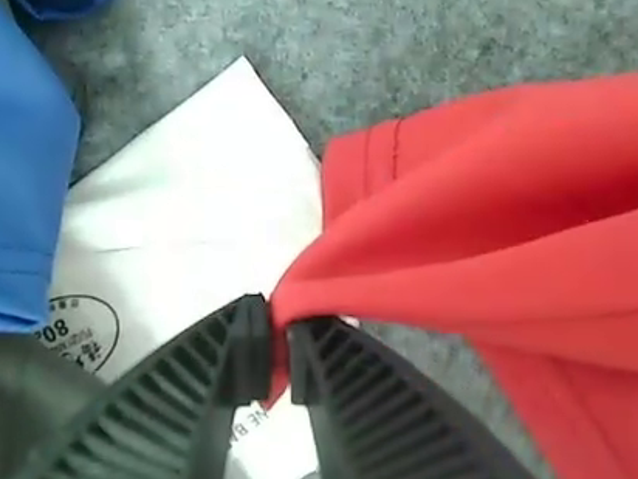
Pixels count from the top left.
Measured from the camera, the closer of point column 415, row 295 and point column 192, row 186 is point column 415, row 295.
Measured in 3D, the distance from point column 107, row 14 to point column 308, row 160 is 6.4 centimetres.
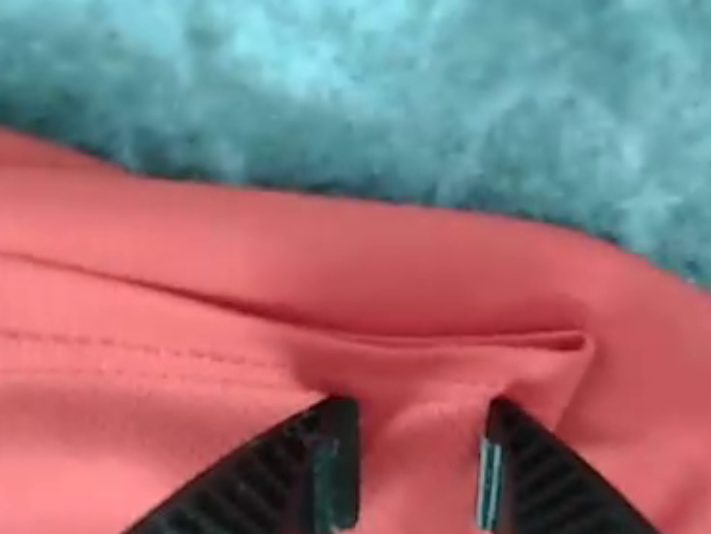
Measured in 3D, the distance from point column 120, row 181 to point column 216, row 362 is 2.9 centimetres.
